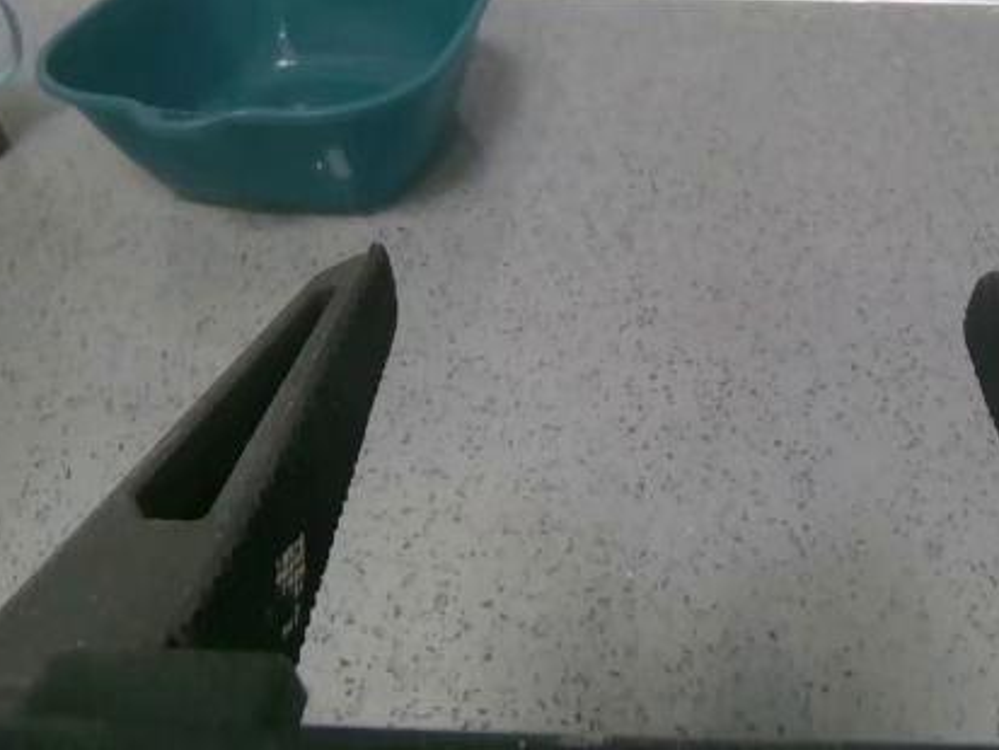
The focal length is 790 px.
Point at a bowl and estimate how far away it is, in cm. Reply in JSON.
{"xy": [262, 64], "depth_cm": 51.6}
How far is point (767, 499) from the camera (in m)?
0.299
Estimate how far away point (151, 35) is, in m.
0.453
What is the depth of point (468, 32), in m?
0.408
